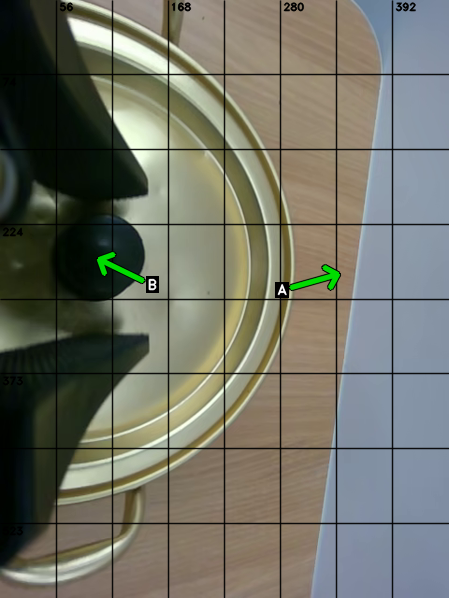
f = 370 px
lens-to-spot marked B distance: 11 cm.
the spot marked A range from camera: 27 cm.
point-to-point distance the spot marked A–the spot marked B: 20 cm.
